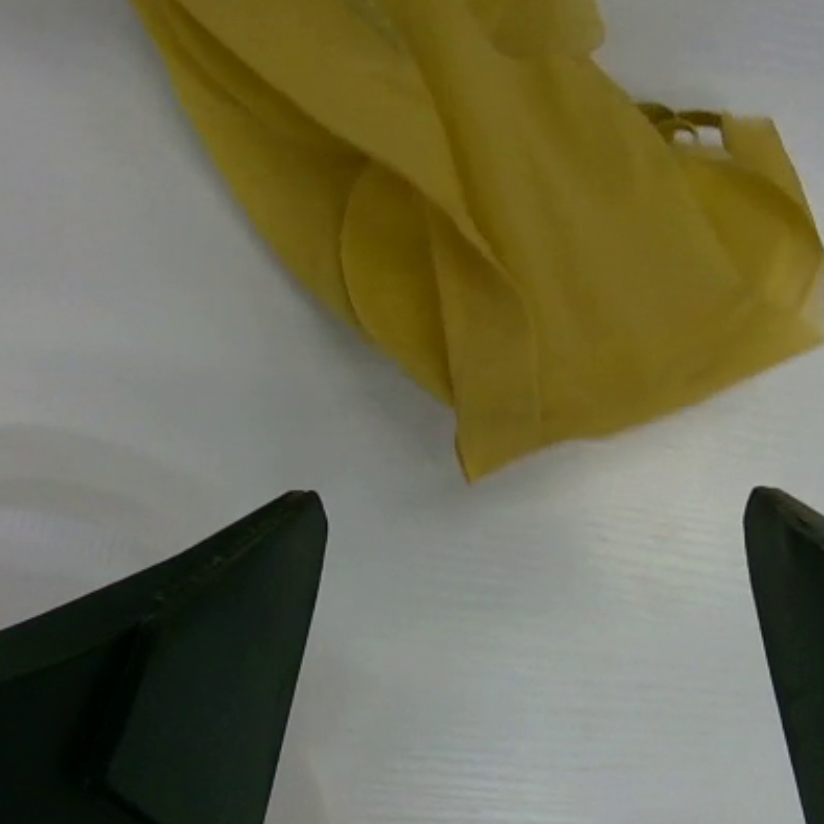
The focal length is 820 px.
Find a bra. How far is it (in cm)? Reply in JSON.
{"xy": [539, 220], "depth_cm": 23.8}
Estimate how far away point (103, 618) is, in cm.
8.7
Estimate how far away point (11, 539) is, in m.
0.269
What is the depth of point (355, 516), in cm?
28.0
